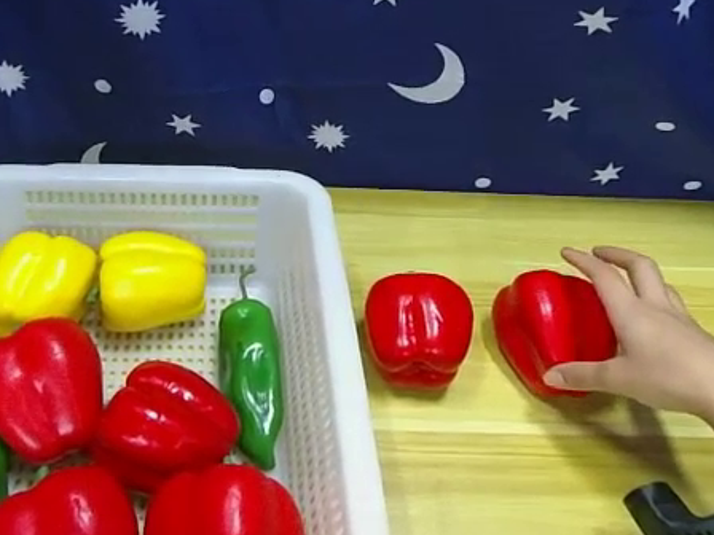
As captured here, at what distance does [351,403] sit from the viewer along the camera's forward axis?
39.9 cm

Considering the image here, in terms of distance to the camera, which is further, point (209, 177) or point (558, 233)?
point (558, 233)

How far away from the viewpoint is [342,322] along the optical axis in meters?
0.438

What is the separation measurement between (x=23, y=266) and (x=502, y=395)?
34.0cm

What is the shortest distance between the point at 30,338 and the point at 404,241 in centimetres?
34.7

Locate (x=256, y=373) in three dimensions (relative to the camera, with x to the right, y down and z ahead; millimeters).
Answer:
(-65, 74, 479)

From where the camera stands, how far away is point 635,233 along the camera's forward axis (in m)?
0.696

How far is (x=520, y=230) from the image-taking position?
27.11 inches

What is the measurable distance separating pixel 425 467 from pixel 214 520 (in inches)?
6.63

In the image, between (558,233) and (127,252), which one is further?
(558,233)

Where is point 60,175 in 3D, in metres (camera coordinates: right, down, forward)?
(-0.214, -0.072, 0.506)

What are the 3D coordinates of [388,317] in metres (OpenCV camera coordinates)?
(0.020, 0.036, 0.509)

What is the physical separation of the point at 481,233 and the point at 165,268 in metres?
0.305

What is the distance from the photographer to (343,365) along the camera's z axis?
1.365 feet

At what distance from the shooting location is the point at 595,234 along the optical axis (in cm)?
69.5

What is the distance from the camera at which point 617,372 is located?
457 mm

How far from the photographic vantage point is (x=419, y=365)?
1.653 feet

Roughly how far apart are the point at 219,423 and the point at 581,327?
249 millimetres

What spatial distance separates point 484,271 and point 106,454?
0.353 metres

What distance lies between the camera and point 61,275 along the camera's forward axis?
480mm
